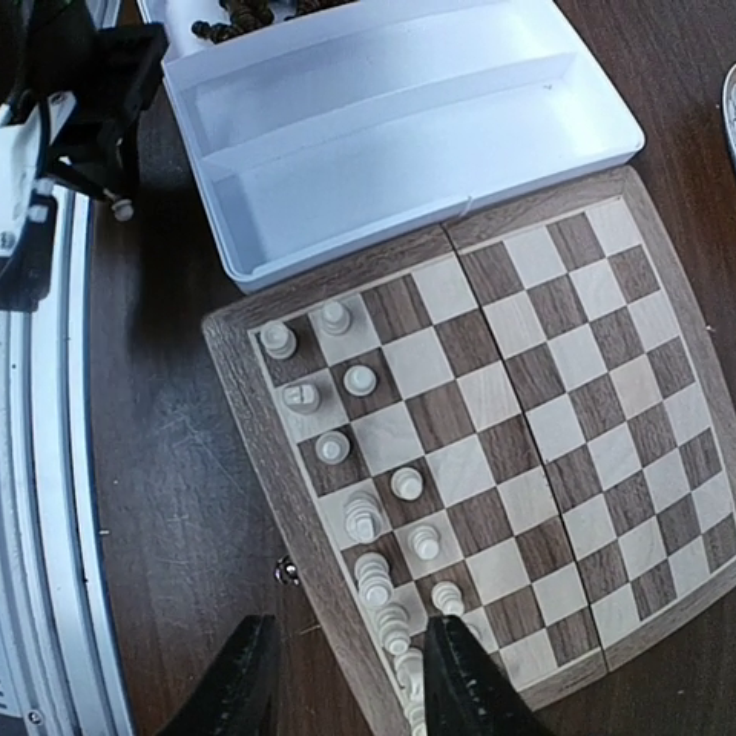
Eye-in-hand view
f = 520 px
Determine whether the white two-compartment tray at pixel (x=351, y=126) is within 60 cm of the end-effector fingertips.
(a) Yes
(b) No

a

How far left or right of the fingertips is the board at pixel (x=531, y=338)?
(a) right: 10.0 cm
(b) left: 10.0 cm

a

Depth to the board, please.
(a) 27.2 cm
(b) 14.6 cm
(c) 4.2 cm
(d) 7.9 cm

a

